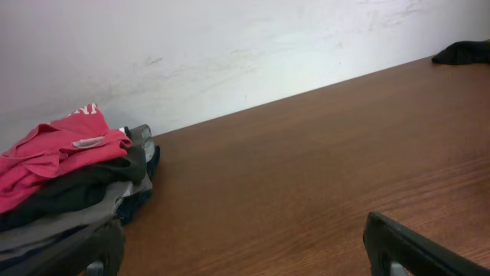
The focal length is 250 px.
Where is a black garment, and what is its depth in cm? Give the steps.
Position in the image: (73, 191)
Opposite edges: (65, 175), (80, 209)
Size in pixels = √((80 - 65)² + (209 - 175)²) = 37 px
Actual size ≈ 4.9 cm
Depth = focal length · actual size / size in pixels = 250 · 4.9 / 37 = 33.1 cm
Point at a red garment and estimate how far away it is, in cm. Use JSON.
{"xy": [55, 150], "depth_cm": 32.6}
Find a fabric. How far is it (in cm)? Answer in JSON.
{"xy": [48, 226], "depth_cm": 30.3}
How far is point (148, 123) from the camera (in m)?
0.594
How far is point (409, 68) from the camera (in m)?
0.648
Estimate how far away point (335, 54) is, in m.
0.626
